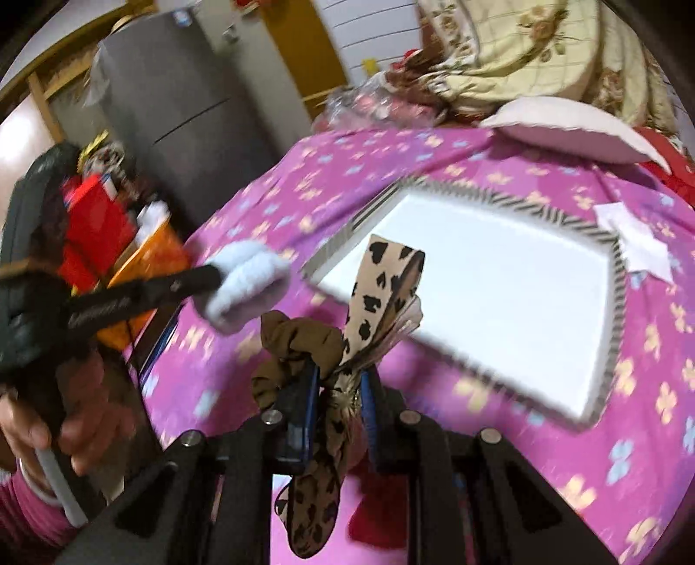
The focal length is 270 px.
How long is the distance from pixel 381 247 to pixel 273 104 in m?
1.736

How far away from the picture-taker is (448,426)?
178mm

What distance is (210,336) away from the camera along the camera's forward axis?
13.64 inches

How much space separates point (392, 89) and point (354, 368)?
37.07 inches

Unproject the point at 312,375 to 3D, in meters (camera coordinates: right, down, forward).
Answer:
(-0.009, 0.031, 0.102)

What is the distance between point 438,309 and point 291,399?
0.199 meters

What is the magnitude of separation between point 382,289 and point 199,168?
1.313 m

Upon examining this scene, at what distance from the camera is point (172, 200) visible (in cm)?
107.6

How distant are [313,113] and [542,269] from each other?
142.4 centimetres

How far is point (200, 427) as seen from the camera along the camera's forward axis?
25.2cm

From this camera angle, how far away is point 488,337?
0.686 feet

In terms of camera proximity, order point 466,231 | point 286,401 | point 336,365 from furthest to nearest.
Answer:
point 466,231 > point 336,365 > point 286,401

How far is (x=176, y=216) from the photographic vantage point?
1.147 m

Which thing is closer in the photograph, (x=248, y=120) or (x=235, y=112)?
(x=235, y=112)

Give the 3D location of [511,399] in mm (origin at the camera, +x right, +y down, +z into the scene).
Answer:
(138, 80, 163)

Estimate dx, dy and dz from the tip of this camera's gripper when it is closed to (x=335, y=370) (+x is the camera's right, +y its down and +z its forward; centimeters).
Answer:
(-0.1, -0.4, -1.5)

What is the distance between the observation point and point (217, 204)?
3.964 feet

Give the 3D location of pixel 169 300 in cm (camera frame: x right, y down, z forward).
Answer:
(-9.8, 0.2, 13.5)

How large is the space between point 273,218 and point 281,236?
0.350ft

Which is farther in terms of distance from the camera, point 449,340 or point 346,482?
point 449,340

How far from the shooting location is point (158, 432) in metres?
0.265

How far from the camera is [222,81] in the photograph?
0.927 metres

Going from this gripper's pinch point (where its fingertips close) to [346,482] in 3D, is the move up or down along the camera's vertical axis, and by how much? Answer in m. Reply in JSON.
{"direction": "down", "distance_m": 0.111}

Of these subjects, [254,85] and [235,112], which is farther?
[254,85]

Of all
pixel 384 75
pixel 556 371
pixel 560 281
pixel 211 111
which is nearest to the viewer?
pixel 556 371

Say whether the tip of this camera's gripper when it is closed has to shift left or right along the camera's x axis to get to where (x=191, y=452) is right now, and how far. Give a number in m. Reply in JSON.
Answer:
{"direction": "left", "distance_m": 0.042}

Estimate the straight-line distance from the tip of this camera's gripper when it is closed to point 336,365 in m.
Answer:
0.016
